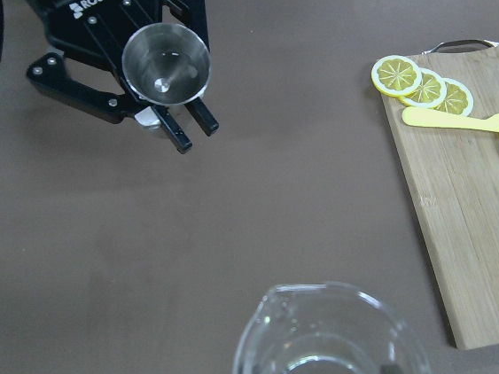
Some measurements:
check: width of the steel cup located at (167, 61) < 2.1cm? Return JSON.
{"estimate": false}
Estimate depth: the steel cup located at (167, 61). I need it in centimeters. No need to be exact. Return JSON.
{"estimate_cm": 26}
